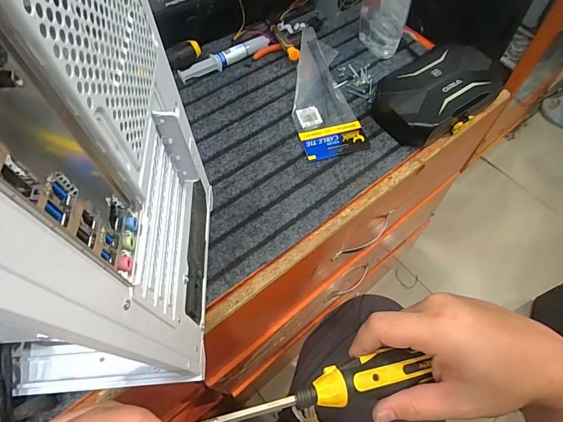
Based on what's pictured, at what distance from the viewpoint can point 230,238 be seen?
431mm

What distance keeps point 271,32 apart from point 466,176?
1137mm

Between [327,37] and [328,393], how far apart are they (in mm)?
555

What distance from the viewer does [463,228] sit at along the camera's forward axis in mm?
1469

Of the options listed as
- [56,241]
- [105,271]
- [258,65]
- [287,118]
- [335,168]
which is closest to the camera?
[56,241]

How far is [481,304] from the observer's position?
26.9 centimetres

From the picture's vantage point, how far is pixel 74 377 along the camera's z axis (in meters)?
0.34

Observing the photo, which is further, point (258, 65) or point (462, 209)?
point (462, 209)

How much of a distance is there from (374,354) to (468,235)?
1387 millimetres

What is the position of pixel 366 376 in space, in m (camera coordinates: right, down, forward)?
(0.066, 0.128, 0.274)

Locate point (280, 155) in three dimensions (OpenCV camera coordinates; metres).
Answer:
(0.000, -0.076, 0.490)

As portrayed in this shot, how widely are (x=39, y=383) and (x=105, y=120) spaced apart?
298mm

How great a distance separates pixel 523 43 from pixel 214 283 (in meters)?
1.01

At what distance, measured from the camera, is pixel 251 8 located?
0.60 m

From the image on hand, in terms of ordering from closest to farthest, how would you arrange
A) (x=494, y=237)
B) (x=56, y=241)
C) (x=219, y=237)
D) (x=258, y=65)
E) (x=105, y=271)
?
(x=56, y=241)
(x=105, y=271)
(x=219, y=237)
(x=258, y=65)
(x=494, y=237)

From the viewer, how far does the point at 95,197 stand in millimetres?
160

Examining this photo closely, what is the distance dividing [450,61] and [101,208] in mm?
513

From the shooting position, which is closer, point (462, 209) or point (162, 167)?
point (162, 167)

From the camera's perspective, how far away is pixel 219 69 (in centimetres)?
56.7

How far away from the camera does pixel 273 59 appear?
59.1 centimetres

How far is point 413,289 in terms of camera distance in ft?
3.90

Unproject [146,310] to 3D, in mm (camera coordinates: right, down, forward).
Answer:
(-75, 56, 209)

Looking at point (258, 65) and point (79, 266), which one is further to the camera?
point (258, 65)
